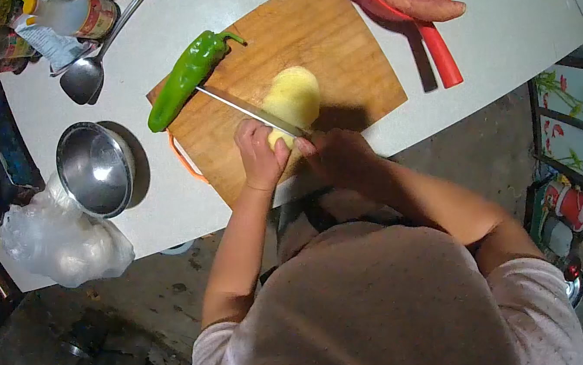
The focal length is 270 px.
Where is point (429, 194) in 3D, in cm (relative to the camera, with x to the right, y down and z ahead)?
(16.5, 1.8, 28.7)

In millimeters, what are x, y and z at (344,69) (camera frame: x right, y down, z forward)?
(92, -188, 413)

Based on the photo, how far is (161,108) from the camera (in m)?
0.394

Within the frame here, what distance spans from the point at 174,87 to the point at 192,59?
56 millimetres

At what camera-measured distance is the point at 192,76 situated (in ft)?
1.202

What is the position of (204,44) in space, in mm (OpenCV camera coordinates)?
(-127, -205, 343)

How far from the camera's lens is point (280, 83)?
388 mm

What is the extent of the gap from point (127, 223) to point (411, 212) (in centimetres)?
57.8

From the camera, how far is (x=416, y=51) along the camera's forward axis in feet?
1.376

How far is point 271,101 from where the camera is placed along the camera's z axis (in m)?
0.398

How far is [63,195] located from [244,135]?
16.82 inches

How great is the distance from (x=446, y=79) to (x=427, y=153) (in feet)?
3.521

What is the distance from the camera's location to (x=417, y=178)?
296mm

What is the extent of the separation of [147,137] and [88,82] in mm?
181

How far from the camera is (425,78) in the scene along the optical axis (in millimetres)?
439

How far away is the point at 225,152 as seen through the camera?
18.16 inches

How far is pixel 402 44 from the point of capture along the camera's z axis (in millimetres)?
416
